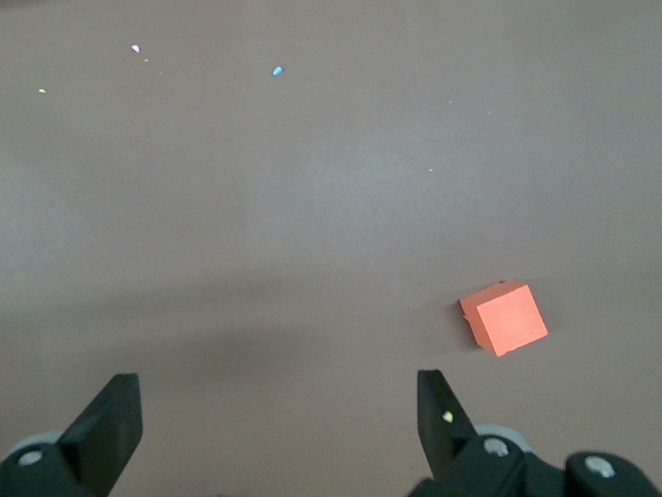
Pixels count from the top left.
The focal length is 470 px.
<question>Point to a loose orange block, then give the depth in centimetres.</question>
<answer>column 504, row 316, 50.6 centimetres</answer>
